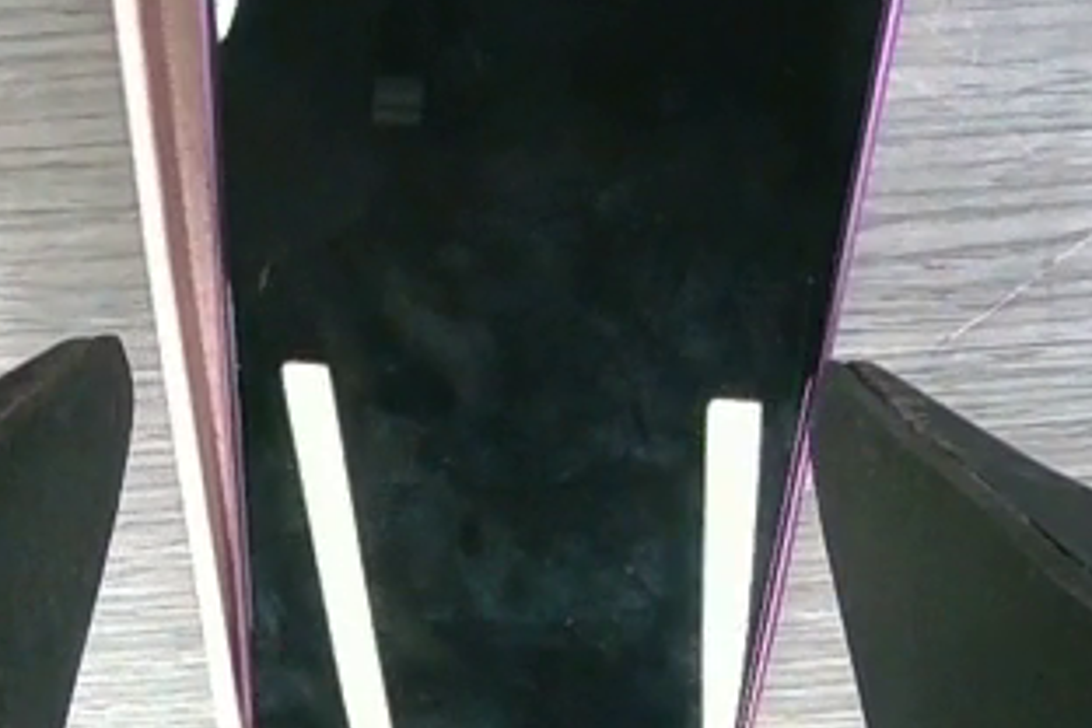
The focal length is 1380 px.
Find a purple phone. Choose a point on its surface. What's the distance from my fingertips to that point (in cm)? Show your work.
Where the fingertips would meet: at (462, 395), depth ≈ 14.9 cm
Purple phone: at (547, 40), depth ≈ 14.1 cm
Ahead = object depth − fingertip depth = 14.1 − 14.9 = -0.8 cm
Right of the fingertips ≈ 0.9 cm
Down from the fingertips ≈ -3.7 cm
Distance = √(ahead² + right² + down²) = √((-0.8)² + 0.9² + (-3.7)²) = 3.9 cm
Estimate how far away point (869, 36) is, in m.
0.14
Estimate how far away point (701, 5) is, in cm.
13.8
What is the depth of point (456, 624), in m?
0.18
